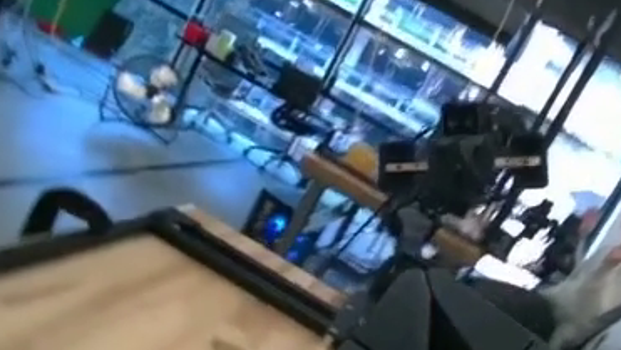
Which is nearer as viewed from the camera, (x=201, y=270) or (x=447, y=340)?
(x=447, y=340)

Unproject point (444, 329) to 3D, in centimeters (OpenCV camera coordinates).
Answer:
(2.1, 2.4, 8.1)

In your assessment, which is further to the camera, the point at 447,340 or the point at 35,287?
the point at 35,287

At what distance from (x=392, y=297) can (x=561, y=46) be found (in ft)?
15.721

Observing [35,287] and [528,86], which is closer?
[35,287]

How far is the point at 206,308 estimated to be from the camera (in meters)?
0.701

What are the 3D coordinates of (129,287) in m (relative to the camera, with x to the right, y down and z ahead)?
(-0.212, 0.134, 0.667)

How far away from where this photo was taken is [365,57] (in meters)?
4.710

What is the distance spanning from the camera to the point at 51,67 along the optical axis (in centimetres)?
482.0

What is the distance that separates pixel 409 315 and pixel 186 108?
5.343 meters

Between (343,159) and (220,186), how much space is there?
2.053 meters

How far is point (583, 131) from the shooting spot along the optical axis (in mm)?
4236

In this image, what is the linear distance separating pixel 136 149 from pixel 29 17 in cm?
195.9

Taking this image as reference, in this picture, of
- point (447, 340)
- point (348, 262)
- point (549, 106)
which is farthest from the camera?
point (549, 106)

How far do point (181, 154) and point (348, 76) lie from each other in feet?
5.078

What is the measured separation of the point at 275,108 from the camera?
16.500ft

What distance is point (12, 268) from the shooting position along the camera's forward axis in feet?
1.957

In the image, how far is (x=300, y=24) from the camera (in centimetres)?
482.6

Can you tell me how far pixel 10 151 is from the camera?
307.6 centimetres

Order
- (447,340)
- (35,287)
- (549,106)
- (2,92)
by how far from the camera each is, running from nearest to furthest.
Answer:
(447,340)
(35,287)
(2,92)
(549,106)

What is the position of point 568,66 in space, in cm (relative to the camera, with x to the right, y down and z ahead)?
(211.1, -89.6, 425.9)

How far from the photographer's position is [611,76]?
416.7 centimetres

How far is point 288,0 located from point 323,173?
3107 millimetres
